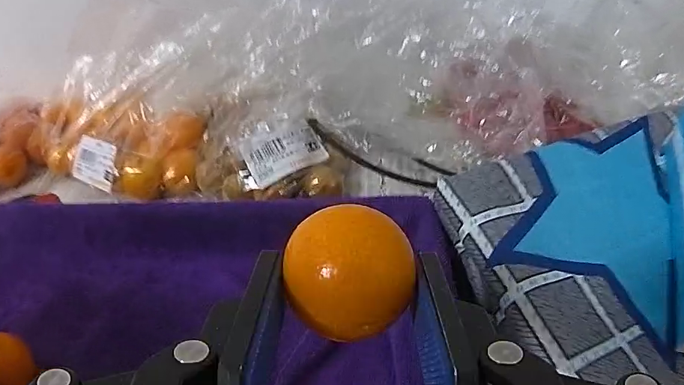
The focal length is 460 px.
- I'm wondering how far the orange at pixel (349, 261) is from the purple towel at pixel (100, 285).
a: 0.115 metres b: 0.056 metres c: 0.027 metres d: 0.236 metres
- d
- Quick check: width of the orange at pixel (349, 261)?
a: 0.021 metres b: 0.046 metres c: 0.031 metres
- c
- Need to know the nearer one: the orange at pixel (349, 261) or the purple towel at pixel (100, 285).
a: the orange b: the purple towel
- a
